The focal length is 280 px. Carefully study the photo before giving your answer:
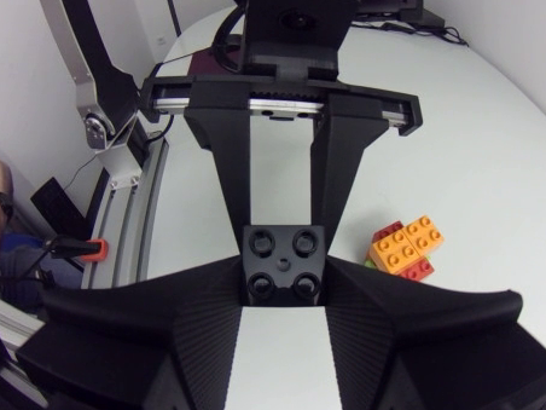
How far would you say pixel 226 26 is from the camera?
176 millimetres

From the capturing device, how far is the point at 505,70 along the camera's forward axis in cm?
51.0

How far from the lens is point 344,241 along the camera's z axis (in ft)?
1.020

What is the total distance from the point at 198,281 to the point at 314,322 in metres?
0.225

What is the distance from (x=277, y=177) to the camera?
382 millimetres

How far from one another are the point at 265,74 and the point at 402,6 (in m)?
0.103

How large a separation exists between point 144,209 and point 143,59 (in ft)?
8.537

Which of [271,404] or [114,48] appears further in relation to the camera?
[114,48]

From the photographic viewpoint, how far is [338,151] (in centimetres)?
12.3

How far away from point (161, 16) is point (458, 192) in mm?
2901

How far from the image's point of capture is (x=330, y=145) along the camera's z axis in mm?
122

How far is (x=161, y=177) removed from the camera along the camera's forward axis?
40.8 centimetres

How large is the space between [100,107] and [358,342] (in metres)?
0.346

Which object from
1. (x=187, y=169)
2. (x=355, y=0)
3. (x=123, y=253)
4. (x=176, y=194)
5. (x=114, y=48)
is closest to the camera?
(x=355, y=0)

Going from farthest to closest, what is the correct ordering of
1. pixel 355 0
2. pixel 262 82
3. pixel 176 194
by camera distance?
pixel 176 194
pixel 262 82
pixel 355 0

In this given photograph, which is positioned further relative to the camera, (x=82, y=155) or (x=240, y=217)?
(x=82, y=155)

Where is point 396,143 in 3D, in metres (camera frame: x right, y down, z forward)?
(0.193, -0.095, 0.393)

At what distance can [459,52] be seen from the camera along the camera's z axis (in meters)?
0.593

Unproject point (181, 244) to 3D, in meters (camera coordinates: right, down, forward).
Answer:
(-0.116, 0.051, 0.336)

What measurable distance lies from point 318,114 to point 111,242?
0.295 meters

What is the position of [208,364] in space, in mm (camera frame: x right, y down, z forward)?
(-16, 40, 59)

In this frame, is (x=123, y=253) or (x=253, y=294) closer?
(x=253, y=294)

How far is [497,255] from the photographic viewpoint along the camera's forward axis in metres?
0.260
